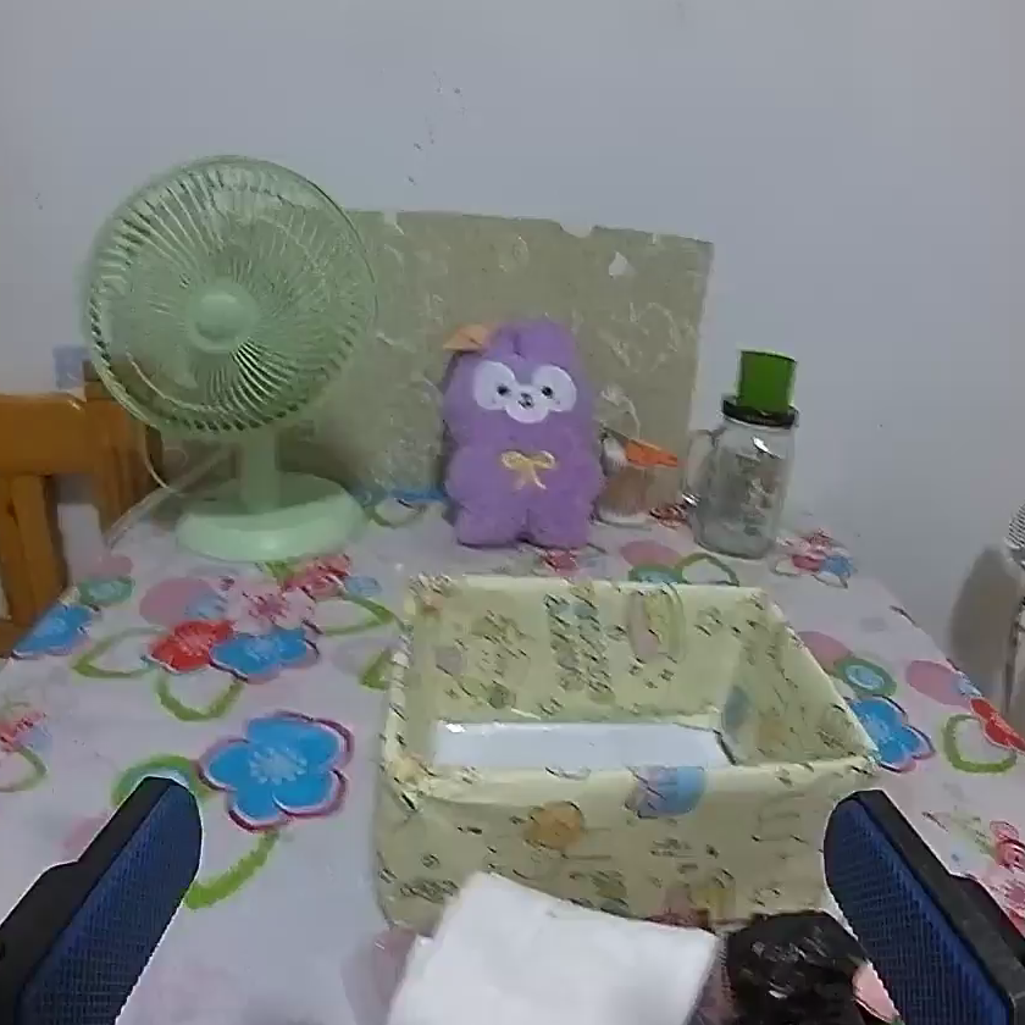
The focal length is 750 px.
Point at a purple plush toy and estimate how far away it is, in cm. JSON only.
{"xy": [525, 469], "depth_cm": 63.8}
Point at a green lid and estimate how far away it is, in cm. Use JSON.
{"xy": [762, 369], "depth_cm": 61.5}
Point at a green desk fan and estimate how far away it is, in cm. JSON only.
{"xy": [227, 276], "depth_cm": 46.0}
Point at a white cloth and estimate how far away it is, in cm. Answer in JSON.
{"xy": [546, 1002], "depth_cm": 19.9}
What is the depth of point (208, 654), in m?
0.472
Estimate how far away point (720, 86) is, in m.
0.615
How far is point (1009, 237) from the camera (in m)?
0.686
